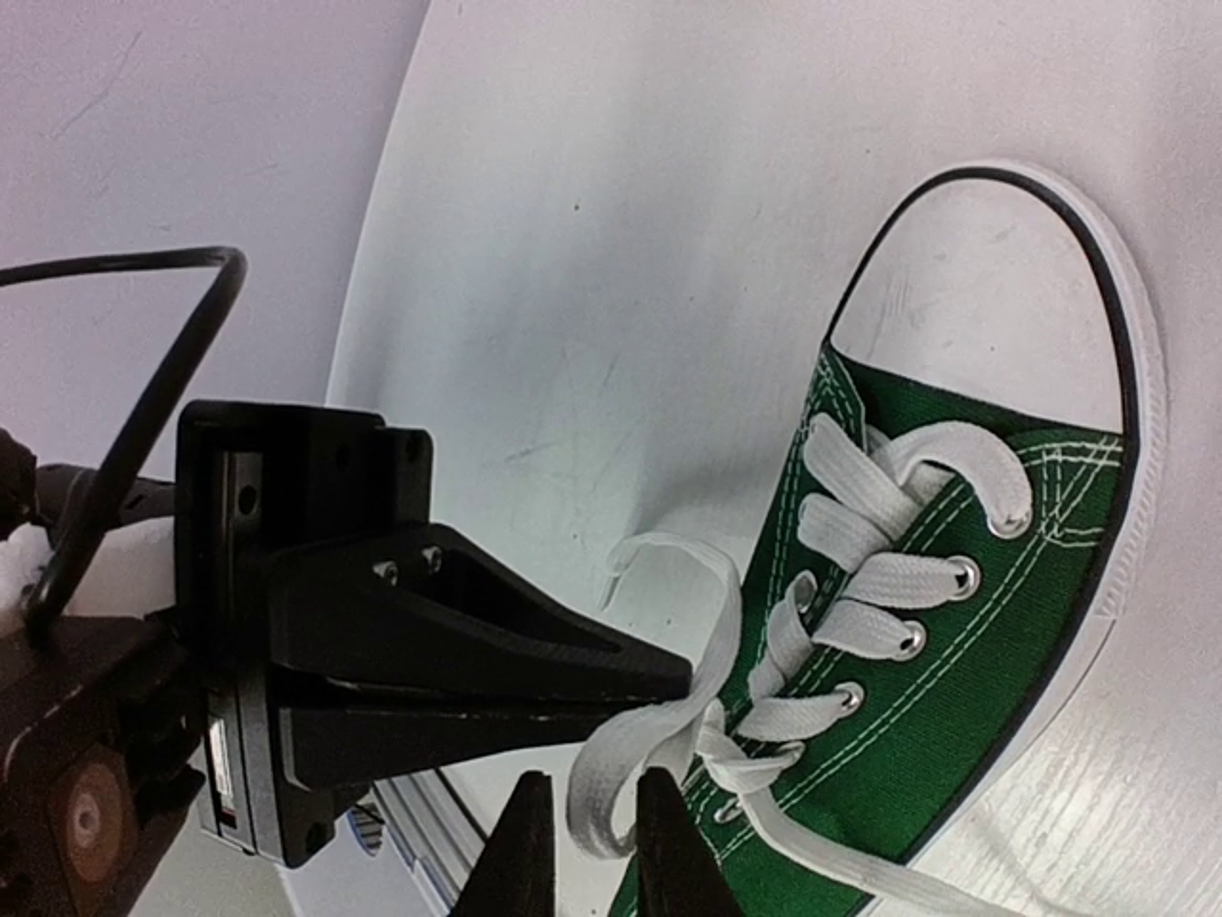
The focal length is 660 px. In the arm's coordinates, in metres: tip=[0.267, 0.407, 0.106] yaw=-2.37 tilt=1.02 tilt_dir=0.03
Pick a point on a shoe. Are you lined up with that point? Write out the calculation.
Shoe: pixel (944, 564)
Where the gripper would land if it went straight down: (773, 735)
Gap right in the image ~ 0.029 m
Gap up in the image ~ 0.033 m
Image right, in the arm's axes = (cos(yaw), sin(yaw)) = (cos(-2.37), sin(-2.37)) = (-0.717, -0.697)
Image up, in the arm's axes = (-sin(yaw), cos(yaw)) = (0.697, -0.717)
Move = gap right * image right + gap up * image up = 0.029 * (-0.717, -0.697) + 0.033 * (0.697, -0.717) = (0.002, -0.044) m
Target = tip + move = (0.267, 0.407) + (0.002, -0.044) = (0.269, 0.363) m
Length of the move = sqrt(0.002**2 + (-0.044)**2) = 0.044 m
Lined up (within 0.02 m)? 0.044 >= 0.02, so no
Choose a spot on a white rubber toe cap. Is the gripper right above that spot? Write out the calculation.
White rubber toe cap: pixel (974, 300)
Where the gripper would land if it went straight down: (773, 735)
Gap right in the image ~ 0.041 m
Gap up in the image ~ 0.085 m
Image right, in the arm's axes = (cos(yaw), sin(yaw)) = (cos(-2.37), sin(-2.37)) = (-0.717, -0.697)
Image up, in the arm's axes = (-sin(yaw), cos(yaw)) = (0.697, -0.717)
Move = gap right * image right + gap up * image up = 0.041 * (-0.717, -0.697) + 0.085 * (0.697, -0.717) = (0.030, -0.090) m
Target = tip + move = (0.267, 0.407) + (0.030, -0.090) = (0.297, 0.317) m
Length of the move = sqrt(0.030**2 + (-0.090)**2) = 0.095 m
Lined up (within 0.02 m)? 0.095 >= 0.02, so no
